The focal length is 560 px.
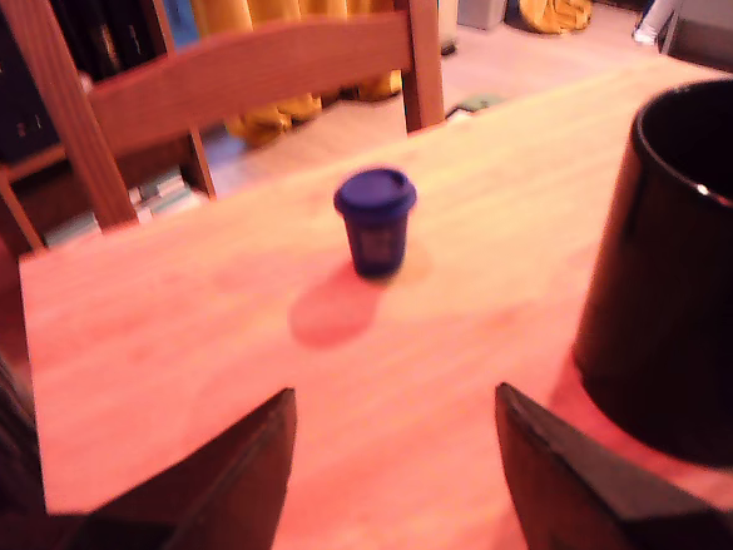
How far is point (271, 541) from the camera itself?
108 millimetres

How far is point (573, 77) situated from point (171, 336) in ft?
6.861

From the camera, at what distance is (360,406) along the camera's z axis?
212 millimetres

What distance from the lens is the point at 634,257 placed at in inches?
6.50

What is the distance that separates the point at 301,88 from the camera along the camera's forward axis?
1.576 feet

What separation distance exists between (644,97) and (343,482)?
0.341 meters

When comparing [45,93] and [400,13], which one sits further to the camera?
[400,13]

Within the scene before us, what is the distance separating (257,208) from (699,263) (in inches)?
8.62

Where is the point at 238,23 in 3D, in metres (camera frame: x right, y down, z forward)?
(-0.303, -0.599, 1.357)

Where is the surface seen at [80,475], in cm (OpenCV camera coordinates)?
(-9.8, 6.9, 19.5)

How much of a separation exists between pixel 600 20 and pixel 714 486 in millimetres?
2629

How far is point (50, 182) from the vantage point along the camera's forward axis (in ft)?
3.492

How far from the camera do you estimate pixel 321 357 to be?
229 mm

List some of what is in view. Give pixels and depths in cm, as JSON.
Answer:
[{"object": "table", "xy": [192, 336], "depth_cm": 24.0}, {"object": "coffee cup", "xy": [687, 275], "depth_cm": 14.9}]

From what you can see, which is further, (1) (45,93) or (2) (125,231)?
(1) (45,93)

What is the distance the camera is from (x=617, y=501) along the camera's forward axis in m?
0.077

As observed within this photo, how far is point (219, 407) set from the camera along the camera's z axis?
213 millimetres

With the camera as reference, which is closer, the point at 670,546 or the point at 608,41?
the point at 670,546
